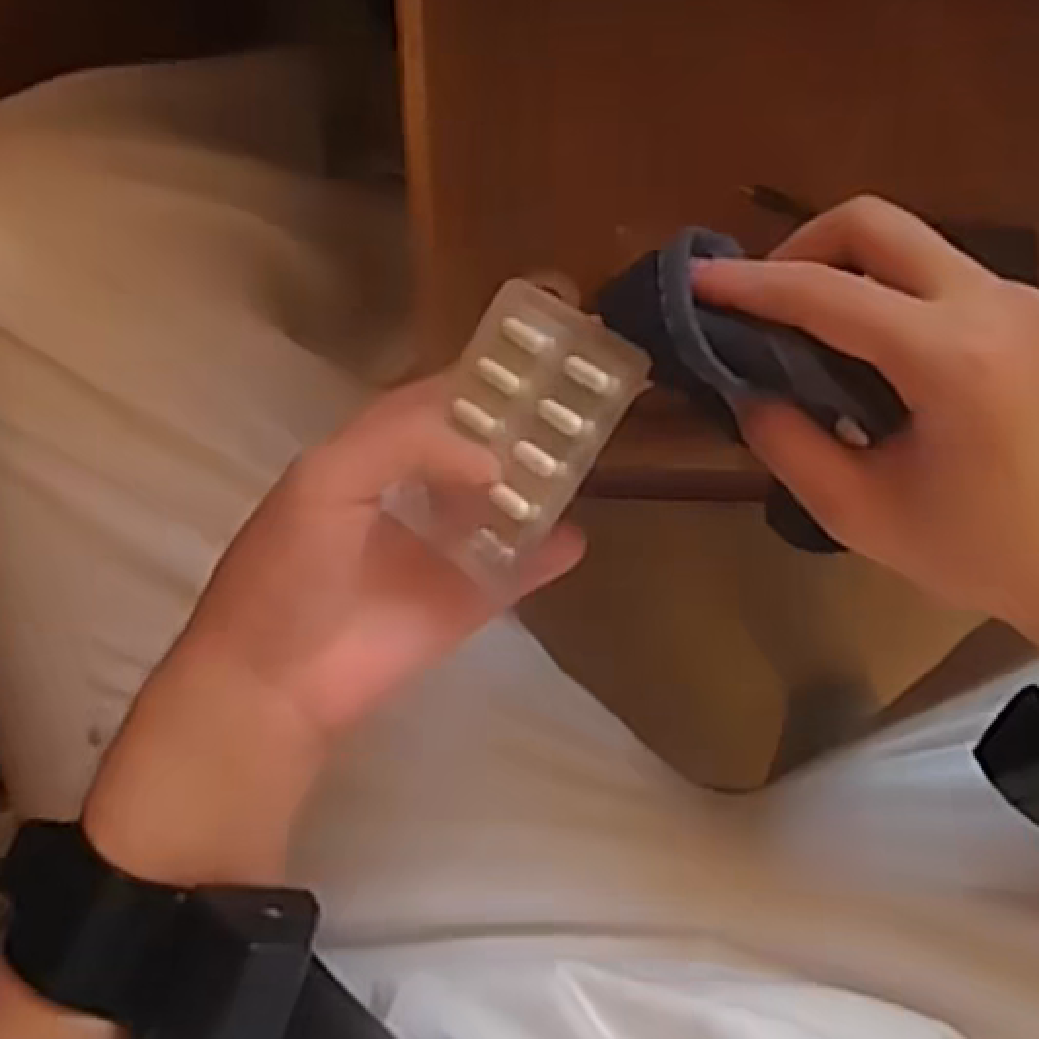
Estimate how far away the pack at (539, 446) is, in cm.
33.9
